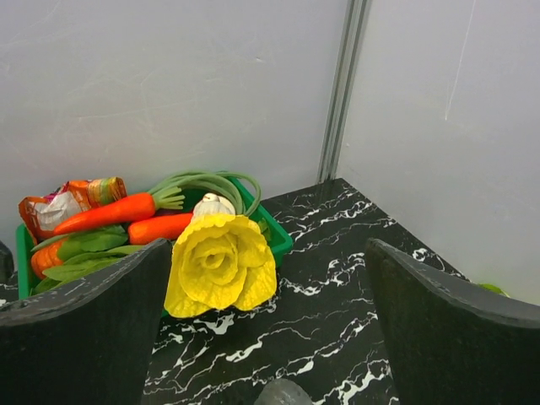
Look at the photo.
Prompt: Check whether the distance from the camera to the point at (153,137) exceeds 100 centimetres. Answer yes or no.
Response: no

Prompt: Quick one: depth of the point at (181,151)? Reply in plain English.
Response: From the look of it, the point at (181,151) is 60.9 centimetres from the camera.

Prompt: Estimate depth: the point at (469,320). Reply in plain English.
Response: Seen from the camera, the point at (469,320) lies at a depth of 7.1 centimetres.

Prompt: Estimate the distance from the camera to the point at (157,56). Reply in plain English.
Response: The point at (157,56) appears at a camera distance of 50.0 centimetres.

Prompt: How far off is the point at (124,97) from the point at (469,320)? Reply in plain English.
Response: Measured in 3D, the distance from the point at (469,320) to the point at (124,97) is 55.2 centimetres.

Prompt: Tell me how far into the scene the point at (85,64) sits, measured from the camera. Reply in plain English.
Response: The depth at the point at (85,64) is 46.0 centimetres.

